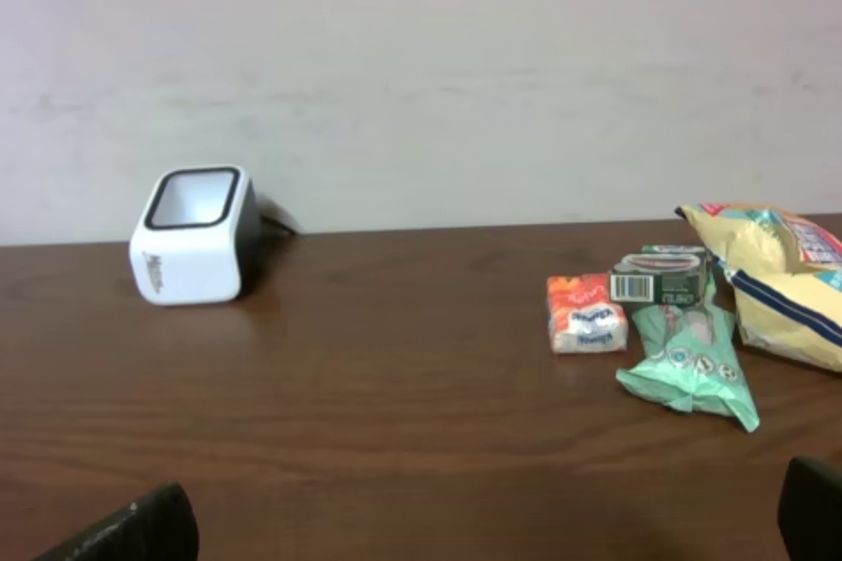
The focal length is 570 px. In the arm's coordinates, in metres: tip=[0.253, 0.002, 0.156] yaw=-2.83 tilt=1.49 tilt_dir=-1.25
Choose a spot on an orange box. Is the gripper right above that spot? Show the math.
Orange box: pixel (586, 314)
Going straight down, the gripper lands: below the picture
Gap right in the picture ≈ 0.074 m
Gap up in the picture ≈ 0.290 m
Picture right, in the arm's axes = (cos(yaw), sin(yaw)) = (cos(-2.83), sin(-2.83)) = (-0.952, -0.307)
Picture up, in the arm's axes = (-sin(yaw), cos(yaw)) = (0.307, -0.952)
Move = gap right * picture right + gap up * picture up = 0.074 * (-0.952, -0.307) + 0.290 * (0.307, -0.952) = (0.019, -0.299) m
Target = tip + move = (0.253, 0.002) + (0.019, -0.299) = (0.272, -0.297) m
Length of the move = sqrt(0.019^2 + (-0.299)^2) = 0.300 m
Lined up (within 0.02 m)? 0.300 >= 0.02, so no
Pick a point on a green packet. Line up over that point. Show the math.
Green packet: pixel (692, 367)
Going straight down, the gripper lands: below the picture
Gap right in the picture ≈ 0.125 m
Gap up in the picture ≈ 0.217 m
Picture right, in the arm's axes = (cos(yaw), sin(yaw)) = (cos(-2.83), sin(-2.83)) = (-0.952, -0.307)
Picture up, in the arm's axes = (-sin(yaw), cos(yaw)) = (0.307, -0.952)
Move = gap right * picture right + gap up * picture up = 0.125 * (-0.952, -0.307) + 0.217 * (0.307, -0.952) = (-0.052, -0.245) m
Target = tip + move = (0.253, 0.002) + (-0.052, -0.245) = (0.201, -0.243) m
Length of the move = sqrt((-0.052)^2 + (-0.245)^2) = 0.250 m
Lined up before the move (within 0.02 m)? 0.250 >= 0.02, so no
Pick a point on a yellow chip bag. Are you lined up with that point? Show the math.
Yellow chip bag: pixel (805, 291)
Going straight down, the gripper lands: below the picture
Gap right in the picture ≈ 0.200 m
Gap up in the picture ≈ 0.250 m
Picture right, in the arm's axes = (cos(yaw), sin(yaw)) = (cos(-2.83), sin(-2.83)) = (-0.952, -0.307)
Picture up, in the arm's axes = (-sin(yaw), cos(yaw)) = (0.307, -0.952)
Move = gap right * picture right + gap up * picture up = 0.200 * (-0.952, -0.307) + 0.250 * (0.307, -0.952) = (-0.114, -0.299) m
Target = tip + move = (0.253, 0.002) + (-0.114, -0.299) = (0.139, -0.297) m
Length of the move = sqrt((-0.114)^2 + (-0.299)^2) = 0.320 m
Lined up (within 0.02 m)? 0.320 >= 0.02, so no
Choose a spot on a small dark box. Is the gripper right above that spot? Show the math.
Small dark box: pixel (664, 276)
Going straight down, the gripper lands: below the picture
Gap right in the picture ≈ 0.126 m
Gap up in the picture ≈ 0.294 m
Picture right, in the arm's axes = (cos(yaw), sin(yaw)) = (cos(-2.83), sin(-2.83)) = (-0.952, -0.307)
Picture up, in the arm's axes = (-sin(yaw), cos(yaw)) = (0.307, -0.952)
Move = gap right * picture right + gap up * picture up = 0.126 * (-0.952, -0.307) + 0.294 * (0.307, -0.952) = (-0.030, -0.319) m
Target = tip + move = (0.253, 0.002) + (-0.030, -0.319) = (0.223, -0.317) m
Length of the move = sqrt((-0.030)^2 + (-0.319)^2) = 0.320 m
Lined up (within 0.02 m)? 0.320 >= 0.02, so no
